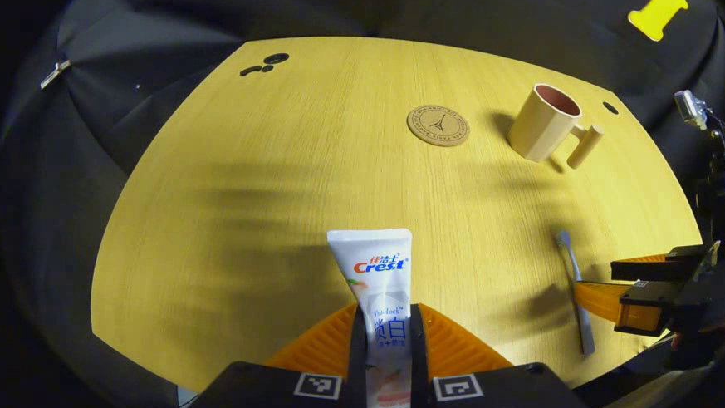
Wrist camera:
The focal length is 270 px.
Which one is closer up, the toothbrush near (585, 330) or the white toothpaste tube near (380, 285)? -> The white toothpaste tube.
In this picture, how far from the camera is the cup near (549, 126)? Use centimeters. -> 27.0 centimeters.
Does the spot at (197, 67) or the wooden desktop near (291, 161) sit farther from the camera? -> The spot at (197, 67).
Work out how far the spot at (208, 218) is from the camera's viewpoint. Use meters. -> 0.276 meters.
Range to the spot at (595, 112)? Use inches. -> 16.4 inches.
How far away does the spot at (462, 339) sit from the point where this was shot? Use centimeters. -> 9.7 centimeters.
